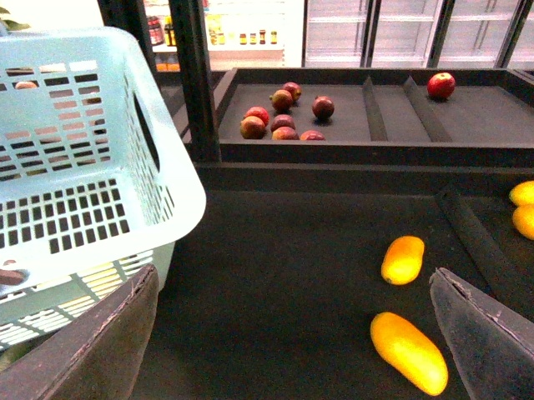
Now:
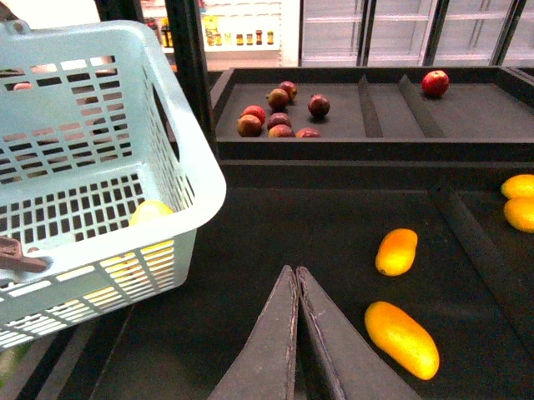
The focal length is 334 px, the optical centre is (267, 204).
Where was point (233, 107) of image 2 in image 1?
[236, 108]
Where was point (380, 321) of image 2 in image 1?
[386, 333]
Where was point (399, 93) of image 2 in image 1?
[404, 95]
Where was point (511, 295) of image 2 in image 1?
[522, 307]
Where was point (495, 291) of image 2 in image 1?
[504, 302]
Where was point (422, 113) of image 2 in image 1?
[428, 116]
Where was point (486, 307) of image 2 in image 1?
hidden
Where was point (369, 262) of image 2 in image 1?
[374, 270]
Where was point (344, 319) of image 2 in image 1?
on the gripper
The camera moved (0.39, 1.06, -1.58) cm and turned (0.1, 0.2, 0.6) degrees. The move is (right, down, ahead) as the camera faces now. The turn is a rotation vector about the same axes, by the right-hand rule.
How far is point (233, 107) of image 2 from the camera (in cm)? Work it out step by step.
In image 1: (236, 108)
Lens distortion: small
Corrected for the turn = (236, 108) rotated by (-0.1, -0.2, -0.6) degrees = (234, 109)
Shift in y = 109 − 107 = 2 px, too small to triangulate
Estimated depth ≈ 118.7 cm
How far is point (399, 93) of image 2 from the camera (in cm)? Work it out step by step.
In image 1: (404, 95)
Lens distortion: small
Corrected for the turn = (404, 95) rotated by (-0.1, -0.2, -0.6) degrees = (401, 94)
Shift in x = 401 − 399 = 2 px, too small to triangulate
Estimated depth ≈ 128.6 cm
